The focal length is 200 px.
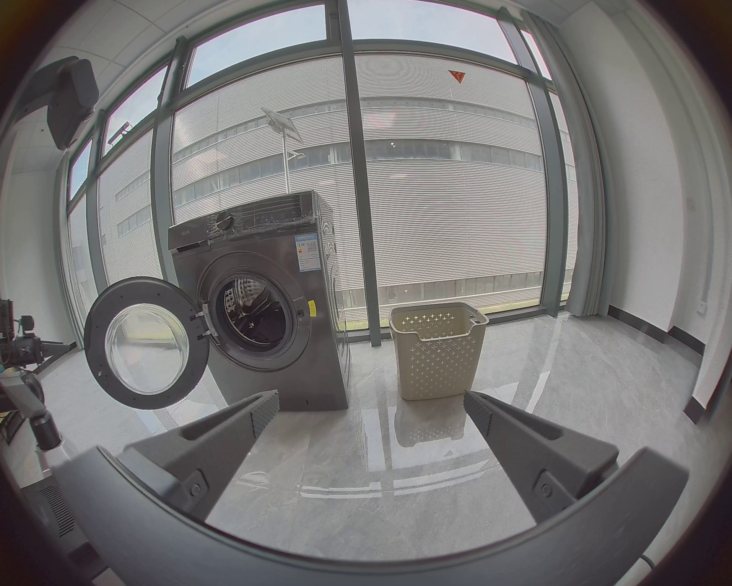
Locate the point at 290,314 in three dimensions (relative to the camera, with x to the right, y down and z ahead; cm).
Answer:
(-25.0, 7.2, 63.0)

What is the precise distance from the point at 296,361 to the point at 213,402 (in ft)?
2.054

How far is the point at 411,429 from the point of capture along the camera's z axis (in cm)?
64.2

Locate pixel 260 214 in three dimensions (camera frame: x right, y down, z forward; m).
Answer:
(-0.313, -0.233, 0.524)

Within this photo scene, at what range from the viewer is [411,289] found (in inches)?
50.34

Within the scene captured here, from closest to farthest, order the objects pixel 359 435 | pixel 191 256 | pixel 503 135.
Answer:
1. pixel 191 256
2. pixel 359 435
3. pixel 503 135

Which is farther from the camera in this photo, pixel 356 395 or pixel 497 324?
pixel 497 324

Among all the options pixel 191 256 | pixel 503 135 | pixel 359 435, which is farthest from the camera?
pixel 503 135

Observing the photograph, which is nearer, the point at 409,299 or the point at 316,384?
the point at 316,384

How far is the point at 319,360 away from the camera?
2.212ft

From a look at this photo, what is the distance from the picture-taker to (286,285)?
600 millimetres

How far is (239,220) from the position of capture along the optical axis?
1.720 feet

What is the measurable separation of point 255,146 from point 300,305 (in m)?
1.175

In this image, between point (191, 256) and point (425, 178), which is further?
point (425, 178)

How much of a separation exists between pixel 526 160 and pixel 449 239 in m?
0.922

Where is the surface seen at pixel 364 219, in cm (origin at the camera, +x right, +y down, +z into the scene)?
(-0.7, -39.0, 102.7)

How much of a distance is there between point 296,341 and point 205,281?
392mm

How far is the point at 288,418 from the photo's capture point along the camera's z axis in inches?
28.55

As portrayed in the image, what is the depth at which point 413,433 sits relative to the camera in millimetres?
625

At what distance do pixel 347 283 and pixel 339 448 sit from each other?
2.906 feet

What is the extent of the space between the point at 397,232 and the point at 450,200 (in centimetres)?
40.5

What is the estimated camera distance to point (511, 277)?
1301 mm

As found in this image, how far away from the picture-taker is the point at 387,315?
4.313 ft
